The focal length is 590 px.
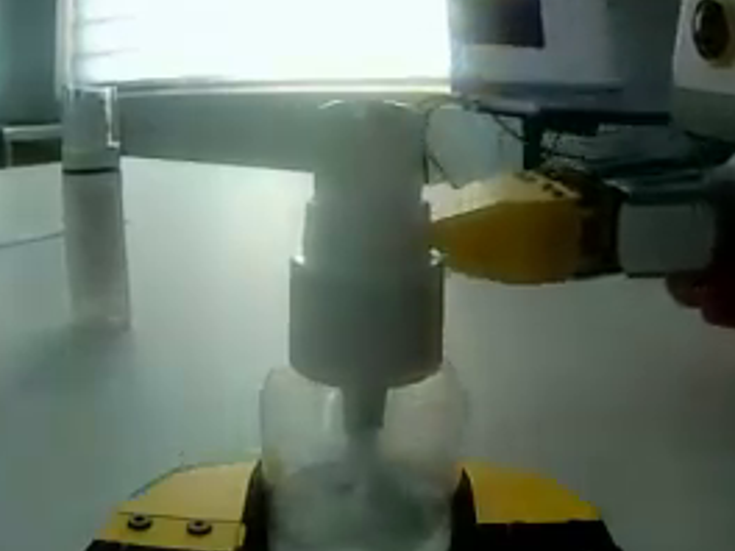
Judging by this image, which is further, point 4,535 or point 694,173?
point 694,173

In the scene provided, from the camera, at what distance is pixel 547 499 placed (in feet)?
0.312

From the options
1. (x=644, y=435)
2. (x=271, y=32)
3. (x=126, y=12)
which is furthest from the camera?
(x=126, y=12)

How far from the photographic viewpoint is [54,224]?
1.677 ft

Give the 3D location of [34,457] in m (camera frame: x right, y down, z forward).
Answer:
(-0.108, 0.063, 0.166)

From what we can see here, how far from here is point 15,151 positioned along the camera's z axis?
1.428 m

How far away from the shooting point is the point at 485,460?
187 millimetres

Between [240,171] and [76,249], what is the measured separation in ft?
2.283

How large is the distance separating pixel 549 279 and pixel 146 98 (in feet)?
5.937

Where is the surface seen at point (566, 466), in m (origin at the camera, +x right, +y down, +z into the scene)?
(0.065, 0.064, 0.180)

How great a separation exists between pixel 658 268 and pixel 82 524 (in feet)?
0.587

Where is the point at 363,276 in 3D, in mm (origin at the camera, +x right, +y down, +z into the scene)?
(-1, 0, 84)

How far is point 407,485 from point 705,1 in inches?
7.45

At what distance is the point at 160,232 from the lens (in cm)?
50.0

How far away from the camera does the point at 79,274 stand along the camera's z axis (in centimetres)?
26.7

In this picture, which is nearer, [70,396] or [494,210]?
[494,210]

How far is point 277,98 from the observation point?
147.6 cm

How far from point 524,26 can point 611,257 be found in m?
0.854

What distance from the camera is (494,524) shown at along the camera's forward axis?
0.290 ft

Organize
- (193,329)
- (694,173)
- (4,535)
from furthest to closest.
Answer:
(193,329)
(694,173)
(4,535)

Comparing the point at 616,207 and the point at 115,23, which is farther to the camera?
the point at 115,23

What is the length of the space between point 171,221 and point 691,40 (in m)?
0.484

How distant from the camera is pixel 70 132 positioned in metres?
0.249
